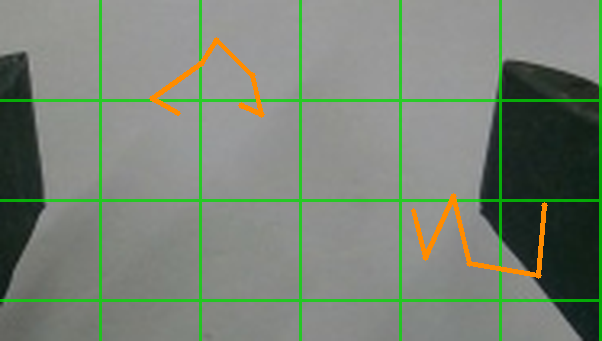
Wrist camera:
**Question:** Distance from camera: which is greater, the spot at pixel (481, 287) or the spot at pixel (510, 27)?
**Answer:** spot at pixel (510, 27)

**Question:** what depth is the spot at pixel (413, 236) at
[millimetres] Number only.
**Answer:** 138

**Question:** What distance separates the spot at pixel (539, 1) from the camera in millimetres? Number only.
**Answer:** 171

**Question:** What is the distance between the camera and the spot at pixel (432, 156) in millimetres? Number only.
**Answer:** 146

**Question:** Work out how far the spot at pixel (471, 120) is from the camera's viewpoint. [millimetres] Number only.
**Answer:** 152

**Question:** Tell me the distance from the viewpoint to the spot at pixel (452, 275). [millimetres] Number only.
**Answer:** 137

